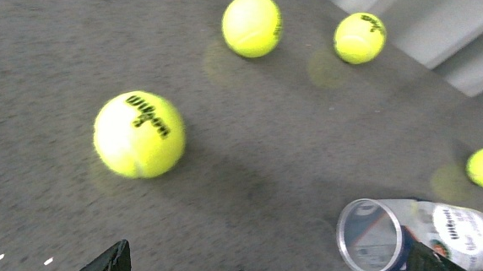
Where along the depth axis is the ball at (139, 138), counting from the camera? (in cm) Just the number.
24.0
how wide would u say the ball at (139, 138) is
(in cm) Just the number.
6.7
